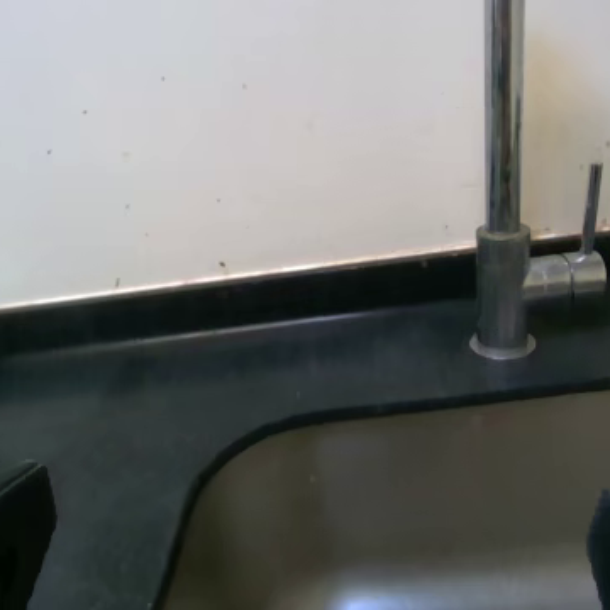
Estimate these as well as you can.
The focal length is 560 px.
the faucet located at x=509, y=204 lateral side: right
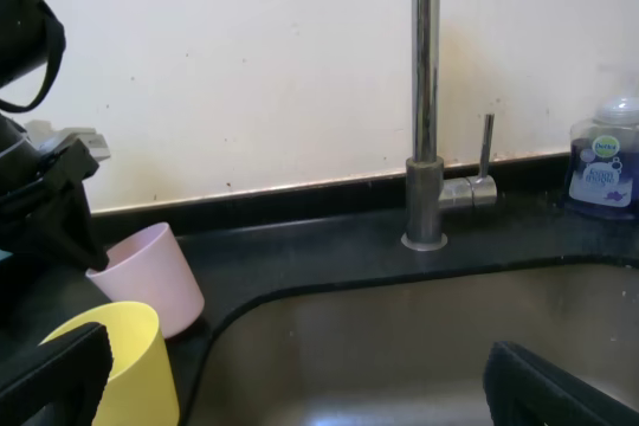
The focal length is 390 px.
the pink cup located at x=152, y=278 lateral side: left
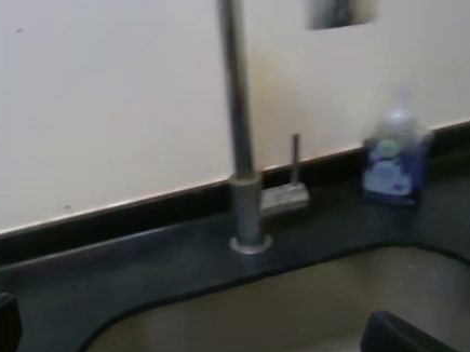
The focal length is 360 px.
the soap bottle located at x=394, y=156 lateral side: right
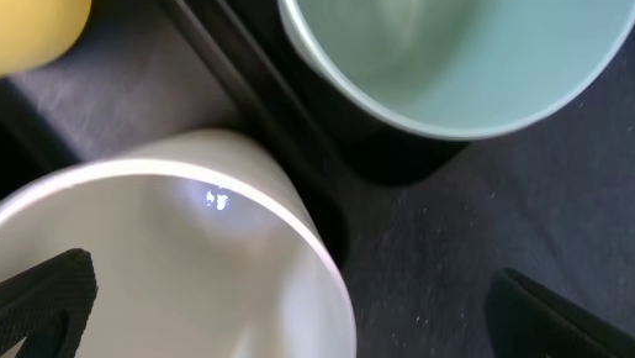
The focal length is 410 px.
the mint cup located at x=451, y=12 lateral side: right
